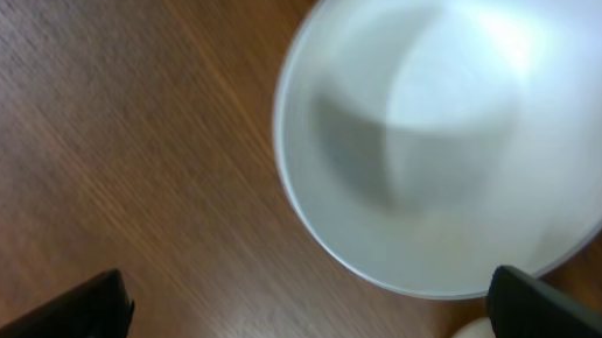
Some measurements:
**From the surface at (x=196, y=58), how far is the surface at (x=286, y=170) (mm)? Format: JSON**
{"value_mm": 67}

**how far away is the surface at (x=593, y=131) from the surface at (x=547, y=63)
In mm, please. Format: JSON**
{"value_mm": 30}

**Compare the depth of the surface at (x=547, y=63) and the surface at (x=289, y=287); which is closer to the camera? Format: JSON**
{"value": "surface at (x=547, y=63)"}

**Estimate how far the surface at (x=289, y=287) lies from the surface at (x=336, y=60) in the physical scene. In mm, please. Format: JSON**
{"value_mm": 109}

**Given the surface at (x=196, y=58) and the surface at (x=593, y=131), return the one farther from the camera. Format: JSON**
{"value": "surface at (x=196, y=58)"}

**Which lies at a shorter distance from the camera: the surface at (x=336, y=60) or the surface at (x=286, y=170)? Format: JSON**
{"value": "surface at (x=286, y=170)"}

**Estimate depth: the surface at (x=26, y=222). In mm, please. Format: JSON**
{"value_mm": 174}

